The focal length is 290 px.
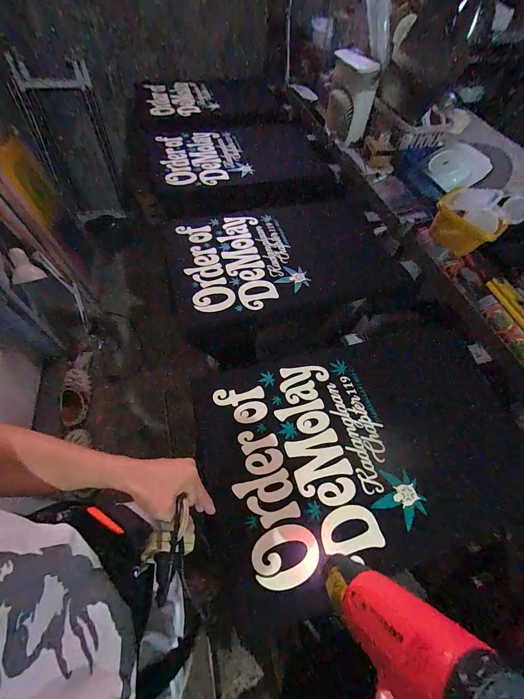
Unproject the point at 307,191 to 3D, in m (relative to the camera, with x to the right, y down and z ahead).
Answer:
(0.175, -0.601, 1.106)

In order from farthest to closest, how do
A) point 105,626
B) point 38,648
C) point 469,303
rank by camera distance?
point 469,303, point 105,626, point 38,648

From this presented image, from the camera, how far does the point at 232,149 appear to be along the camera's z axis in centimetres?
116.0

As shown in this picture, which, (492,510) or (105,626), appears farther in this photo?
(492,510)

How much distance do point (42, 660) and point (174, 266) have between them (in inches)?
28.59

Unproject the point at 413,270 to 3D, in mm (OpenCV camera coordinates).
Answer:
(437, -227, 836)

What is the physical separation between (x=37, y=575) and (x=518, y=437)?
32.90 inches

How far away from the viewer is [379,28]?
39.69 inches

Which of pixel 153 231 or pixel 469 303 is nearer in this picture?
pixel 469 303

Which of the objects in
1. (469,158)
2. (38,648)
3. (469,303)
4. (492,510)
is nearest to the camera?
(38,648)

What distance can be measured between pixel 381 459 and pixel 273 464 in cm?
20.3

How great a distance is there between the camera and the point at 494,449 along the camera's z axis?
644mm

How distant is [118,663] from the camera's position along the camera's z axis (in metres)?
0.31

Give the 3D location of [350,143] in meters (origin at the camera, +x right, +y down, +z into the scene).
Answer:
(0.380, -0.883, 1.246)

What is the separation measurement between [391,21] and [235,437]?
4.750 ft

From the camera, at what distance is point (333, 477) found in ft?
1.70

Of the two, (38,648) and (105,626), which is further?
(105,626)

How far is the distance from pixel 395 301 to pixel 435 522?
551 mm

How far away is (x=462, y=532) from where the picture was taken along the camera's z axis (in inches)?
25.04

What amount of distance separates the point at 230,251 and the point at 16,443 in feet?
2.14

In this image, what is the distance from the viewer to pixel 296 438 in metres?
0.55

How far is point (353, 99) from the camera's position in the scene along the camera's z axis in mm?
1082

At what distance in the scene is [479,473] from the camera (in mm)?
650
